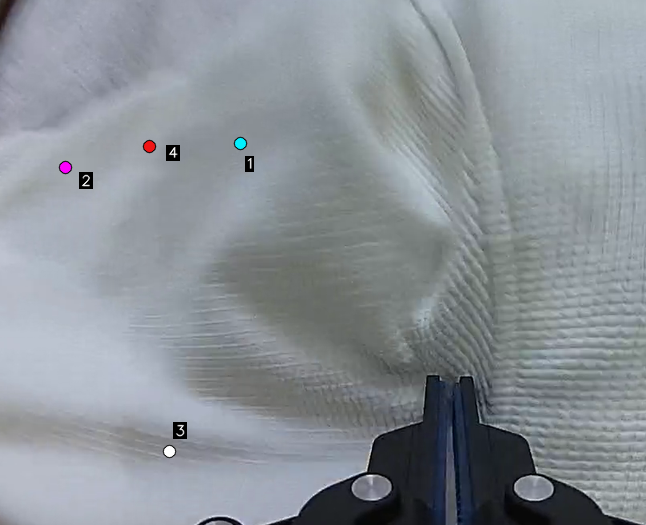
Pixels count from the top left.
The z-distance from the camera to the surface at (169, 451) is 6.1 inches.
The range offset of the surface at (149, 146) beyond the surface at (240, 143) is 1.1 inches.
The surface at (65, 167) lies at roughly 8.9 inches from the camera.
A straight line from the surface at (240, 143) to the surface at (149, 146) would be 2.2 inches long.
